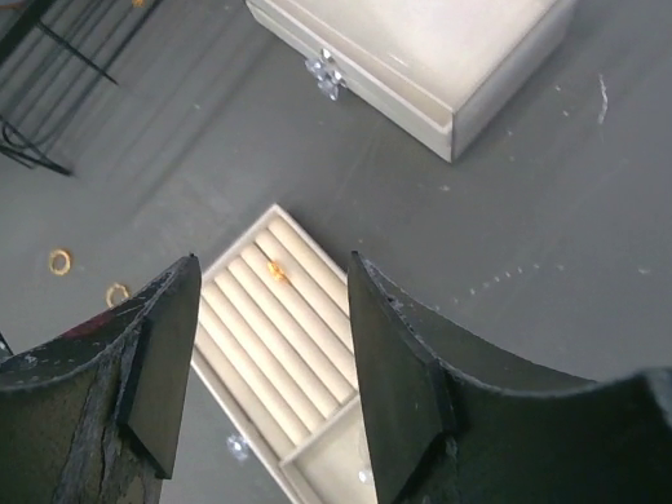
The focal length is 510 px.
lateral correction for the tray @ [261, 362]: Left
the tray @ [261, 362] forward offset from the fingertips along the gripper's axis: 72 mm
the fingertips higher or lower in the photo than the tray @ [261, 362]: Higher
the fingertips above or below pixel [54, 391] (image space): Above
